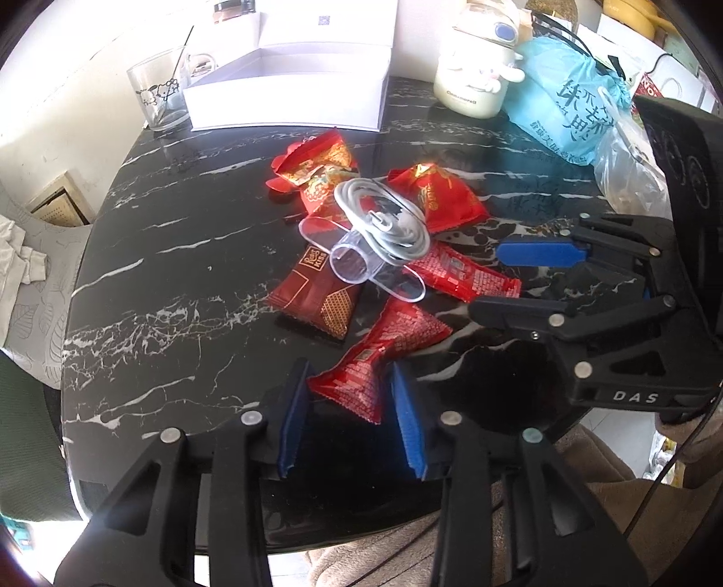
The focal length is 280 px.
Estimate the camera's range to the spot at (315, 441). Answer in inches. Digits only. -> 4.4
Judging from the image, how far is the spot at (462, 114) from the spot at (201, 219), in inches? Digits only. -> 12.8
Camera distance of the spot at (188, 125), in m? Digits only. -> 0.264
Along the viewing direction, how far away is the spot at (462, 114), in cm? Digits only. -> 28.4
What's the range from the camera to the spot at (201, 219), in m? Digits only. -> 0.177
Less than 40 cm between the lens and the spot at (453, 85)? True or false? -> true
